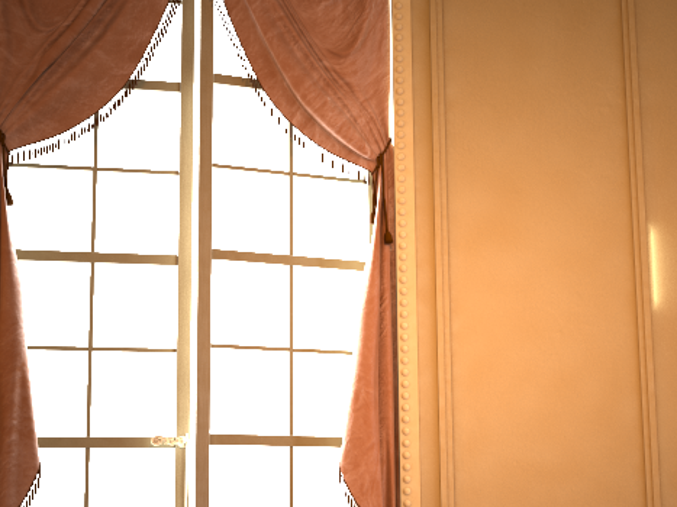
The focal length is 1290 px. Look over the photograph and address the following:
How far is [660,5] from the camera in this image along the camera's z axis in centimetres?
435

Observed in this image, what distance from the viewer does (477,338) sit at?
13.8 feet

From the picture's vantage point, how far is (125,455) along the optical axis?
4247mm

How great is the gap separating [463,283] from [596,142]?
2.14ft

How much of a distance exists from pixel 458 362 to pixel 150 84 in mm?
1453

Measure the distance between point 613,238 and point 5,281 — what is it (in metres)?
1.93

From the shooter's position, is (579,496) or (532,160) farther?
(532,160)

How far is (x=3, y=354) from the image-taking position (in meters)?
3.89

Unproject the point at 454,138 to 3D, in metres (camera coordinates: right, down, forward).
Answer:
(0.39, -0.39, 4.38)

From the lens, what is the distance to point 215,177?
4427mm

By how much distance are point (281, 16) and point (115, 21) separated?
21.9 inches

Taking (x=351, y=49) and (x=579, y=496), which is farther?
(x=351, y=49)

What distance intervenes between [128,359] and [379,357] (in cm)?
84

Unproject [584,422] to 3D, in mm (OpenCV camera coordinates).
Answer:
(794, 543, 4076)

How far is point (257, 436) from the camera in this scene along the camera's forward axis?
425cm

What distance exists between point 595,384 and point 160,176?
1645mm

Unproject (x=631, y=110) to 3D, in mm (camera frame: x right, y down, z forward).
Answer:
(978, -477, 4274)

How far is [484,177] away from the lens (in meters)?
4.34

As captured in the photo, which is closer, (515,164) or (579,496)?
(579,496)

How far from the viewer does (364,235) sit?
4.56 meters

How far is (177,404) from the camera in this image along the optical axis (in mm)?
4297
